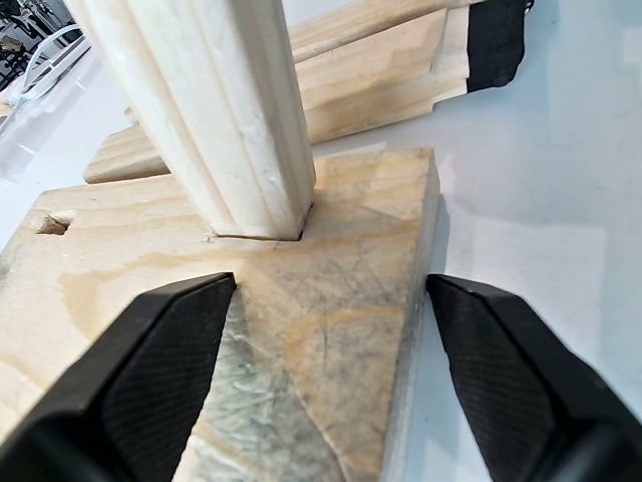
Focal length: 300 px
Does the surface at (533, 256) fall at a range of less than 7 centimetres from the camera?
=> No.
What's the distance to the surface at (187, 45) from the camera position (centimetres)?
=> 6.6 centimetres.
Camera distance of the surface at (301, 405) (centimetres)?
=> The surface at (301, 405) sits about 7.8 centimetres away.
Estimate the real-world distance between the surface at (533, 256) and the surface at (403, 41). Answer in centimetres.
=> Estimated: 11.7 centimetres.
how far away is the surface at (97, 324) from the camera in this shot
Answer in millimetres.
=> The camera is 120 millimetres from the surface at (97, 324).
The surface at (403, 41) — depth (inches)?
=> Maybe 5.8 inches.
